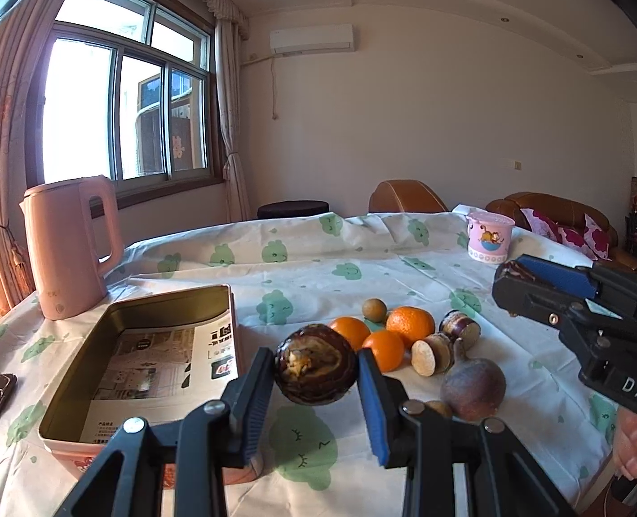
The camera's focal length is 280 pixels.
is the dark round fruit at [316, 364] nearer to camera compared to the tin at [143, 361]
[a] Yes
[b] No
a

Q: distance between point [278, 393] and the dark round fruit at [316, 364]?
[a] 11.4 cm
[b] 6.4 cm
a

How far from the camera would you say the cloud-print tablecloth at [322, 266] is?
[a] 44.4 cm
[b] 21.3 cm
[c] 10.2 cm
a

what is distance of point [368, 281] to the camera
[a] 9.8 cm
[b] 4.9 cm
[c] 19.3 cm
[d] 38.2 cm
d

From the camera, how far is point [303, 324]?
[a] 8.0 cm
[b] 4.2 cm
[c] 28.5 cm
[d] 15.1 cm
c

What's the depth to point [278, 393]?
[a] 19.0 cm
[b] 11.9 cm
a

